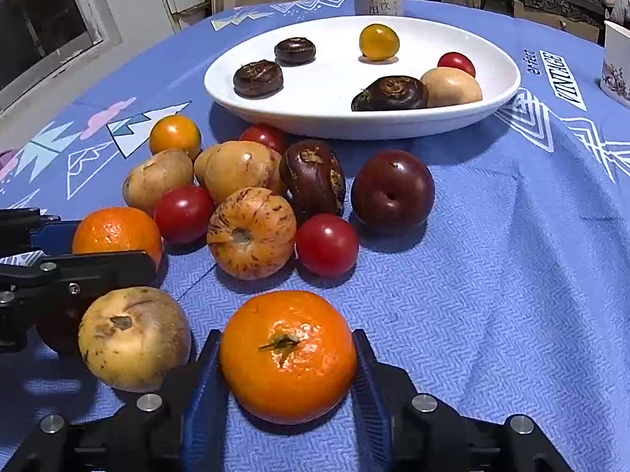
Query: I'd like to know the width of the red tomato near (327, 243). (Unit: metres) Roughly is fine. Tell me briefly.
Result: Edge to edge, the red tomato near (327, 243) spans 0.03 m.
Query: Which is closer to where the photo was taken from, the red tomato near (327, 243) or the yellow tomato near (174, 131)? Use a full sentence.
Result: Of the red tomato near (327, 243) and the yellow tomato near (174, 131), the lower depth value goes to the red tomato.
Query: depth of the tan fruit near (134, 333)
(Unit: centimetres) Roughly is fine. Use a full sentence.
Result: From the viewpoint of this photo, the tan fruit near (134, 333) is 11 cm away.
